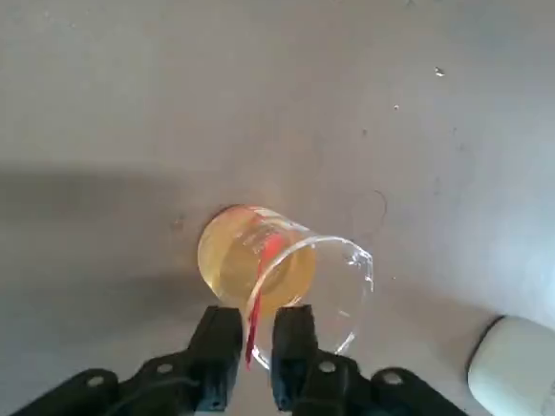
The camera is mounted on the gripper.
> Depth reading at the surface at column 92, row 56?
Roughly 0.202 meters.
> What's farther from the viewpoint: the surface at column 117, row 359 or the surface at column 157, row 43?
The surface at column 117, row 359 sits farther back.
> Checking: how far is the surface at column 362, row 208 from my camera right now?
0.316 meters or so.
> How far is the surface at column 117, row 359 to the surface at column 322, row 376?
Roughly 0.202 meters in a straight line.
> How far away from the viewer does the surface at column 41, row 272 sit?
Somewhere near 0.216 meters.
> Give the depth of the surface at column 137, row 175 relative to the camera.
It's about 0.227 meters away.
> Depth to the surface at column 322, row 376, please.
0.097 meters from the camera.
